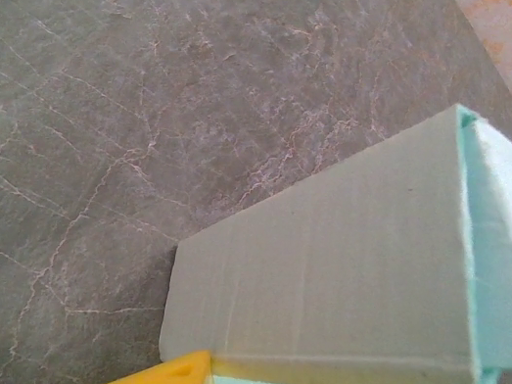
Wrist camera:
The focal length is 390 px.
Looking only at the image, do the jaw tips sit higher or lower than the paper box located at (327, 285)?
lower
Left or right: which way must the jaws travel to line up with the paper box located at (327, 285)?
right
